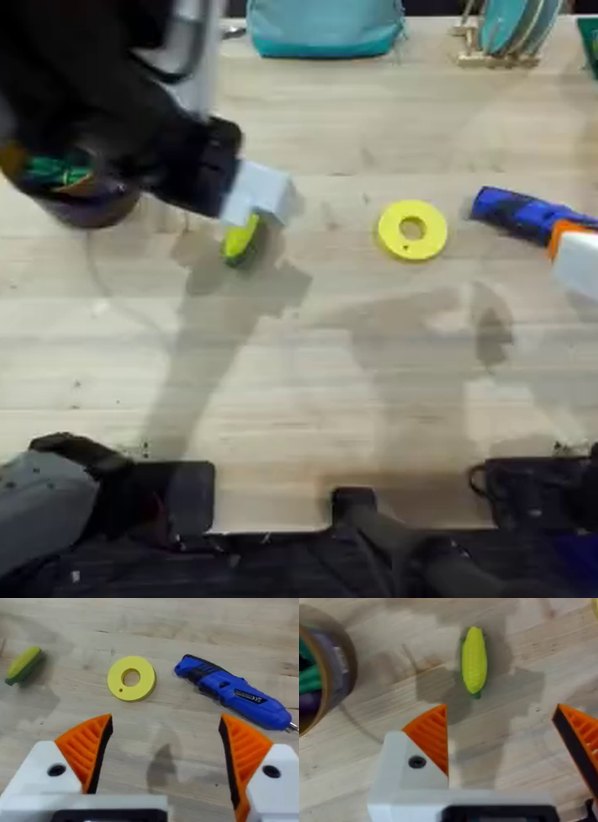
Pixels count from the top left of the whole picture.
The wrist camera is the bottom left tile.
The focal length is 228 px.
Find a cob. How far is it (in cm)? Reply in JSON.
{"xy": [24, 665], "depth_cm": 44.3}
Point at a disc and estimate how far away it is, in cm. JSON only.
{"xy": [131, 677], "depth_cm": 44.1}
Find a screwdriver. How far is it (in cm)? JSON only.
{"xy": [236, 694], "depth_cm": 36.9}
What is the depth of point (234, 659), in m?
0.432
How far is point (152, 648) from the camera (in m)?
0.457
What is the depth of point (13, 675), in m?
0.437
